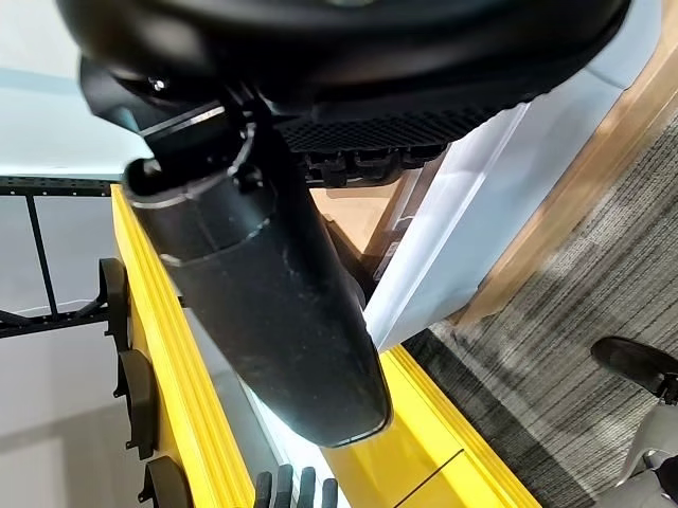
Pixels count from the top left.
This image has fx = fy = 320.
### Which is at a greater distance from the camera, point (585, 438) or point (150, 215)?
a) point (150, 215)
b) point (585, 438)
b)

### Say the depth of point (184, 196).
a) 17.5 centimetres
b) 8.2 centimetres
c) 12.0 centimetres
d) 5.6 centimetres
d)

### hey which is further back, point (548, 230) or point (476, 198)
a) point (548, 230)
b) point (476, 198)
a)

